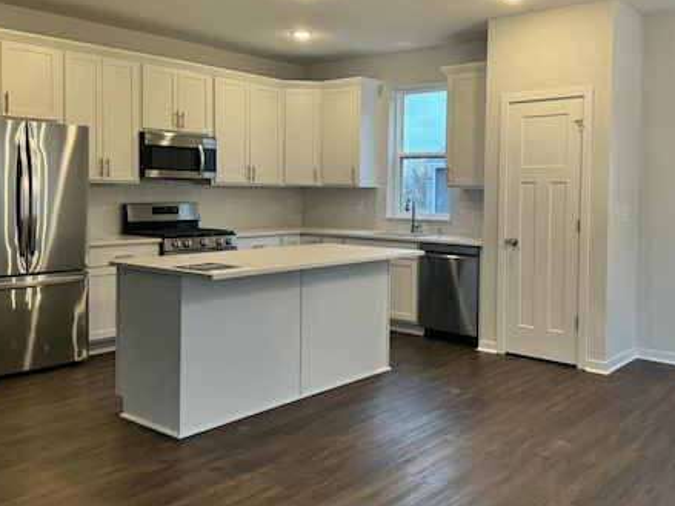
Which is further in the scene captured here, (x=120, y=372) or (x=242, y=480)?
(x=120, y=372)

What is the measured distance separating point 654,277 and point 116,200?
4.41 m

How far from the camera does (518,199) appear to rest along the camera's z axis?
5.14 meters

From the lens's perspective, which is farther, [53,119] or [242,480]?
[53,119]

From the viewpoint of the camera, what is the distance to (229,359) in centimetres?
377

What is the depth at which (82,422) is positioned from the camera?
3848 mm

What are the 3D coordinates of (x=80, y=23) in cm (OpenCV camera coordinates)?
(-209, -187, 554)

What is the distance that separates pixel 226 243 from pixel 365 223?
5.45 ft

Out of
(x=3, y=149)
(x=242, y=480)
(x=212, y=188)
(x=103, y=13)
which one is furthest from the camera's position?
(x=212, y=188)

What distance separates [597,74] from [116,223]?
4044 mm

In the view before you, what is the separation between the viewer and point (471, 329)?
5.54 m

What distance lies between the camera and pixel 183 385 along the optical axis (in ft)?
11.7

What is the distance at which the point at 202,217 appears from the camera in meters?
6.57

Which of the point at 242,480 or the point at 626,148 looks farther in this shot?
the point at 626,148

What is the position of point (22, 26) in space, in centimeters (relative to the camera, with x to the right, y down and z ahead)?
(-241, -173, 522)

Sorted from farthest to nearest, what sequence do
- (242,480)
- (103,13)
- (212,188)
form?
1. (212,188)
2. (103,13)
3. (242,480)

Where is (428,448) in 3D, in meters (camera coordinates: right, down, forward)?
(0.46, 0.98, 3.44)

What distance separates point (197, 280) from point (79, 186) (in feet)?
6.01

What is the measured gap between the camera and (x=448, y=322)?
18.6 feet

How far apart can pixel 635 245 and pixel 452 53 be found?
244 centimetres

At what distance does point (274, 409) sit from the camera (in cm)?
400

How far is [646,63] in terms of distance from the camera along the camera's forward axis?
494 cm

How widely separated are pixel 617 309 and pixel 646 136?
4.41 feet
